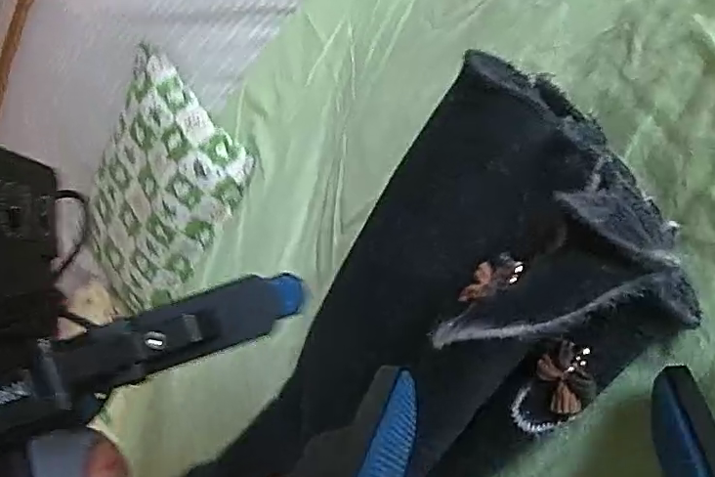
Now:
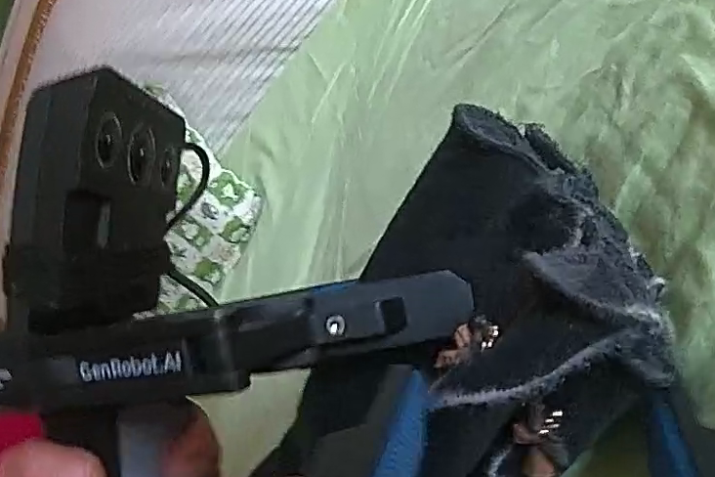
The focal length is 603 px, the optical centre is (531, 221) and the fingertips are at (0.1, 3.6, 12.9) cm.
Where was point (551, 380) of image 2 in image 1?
[578, 317]
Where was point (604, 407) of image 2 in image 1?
[623, 338]
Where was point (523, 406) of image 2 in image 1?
[550, 341]
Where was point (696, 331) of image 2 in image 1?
[710, 267]
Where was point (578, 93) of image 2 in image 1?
[589, 52]
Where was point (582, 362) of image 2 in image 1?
[608, 302]
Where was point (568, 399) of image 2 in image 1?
[595, 337]
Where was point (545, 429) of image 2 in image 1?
[574, 366]
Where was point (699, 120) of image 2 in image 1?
[711, 76]
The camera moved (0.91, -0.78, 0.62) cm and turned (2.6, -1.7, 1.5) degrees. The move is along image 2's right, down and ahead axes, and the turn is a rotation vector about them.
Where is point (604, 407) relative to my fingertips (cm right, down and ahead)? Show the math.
Same point in image 1: (623, 338)
Lens distortion: too large to triangulate
Depth by eye ≈ 11.7 cm
Right of the camera = (x - centre x) × depth / focal length = (604 - 531) × 11.7 / 603 = 1.4 cm
Down from the camera = (y - centre y) × depth / focal length = (407 - 221) × 11.7 / 603 = 3.6 cm
Offset = (right, down, depth) - fingertips = (1.4, 3.6, 11.7) - (0.1, 3.6, 12.9) = (1.3, 0.0, -1.2) cm
If I closed now, would that point be between the fingertips? yes
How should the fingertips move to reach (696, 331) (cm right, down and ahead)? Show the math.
Same point in image 1: (710, 267)
Lens distortion: too large to triangulate
Depth by eye ≈ 11.8 cm
Right of the camera ≈ 3.4 cm
Down from the camera ≈ 2.2 cm
Offset = (right, down, depth) - fingertips = (3.4, 2.2, 11.8) - (0.1, 3.6, 12.9) = (3.3, -1.4, -1.1) cm
If I closed now, would that point be between the fingertips? maybe
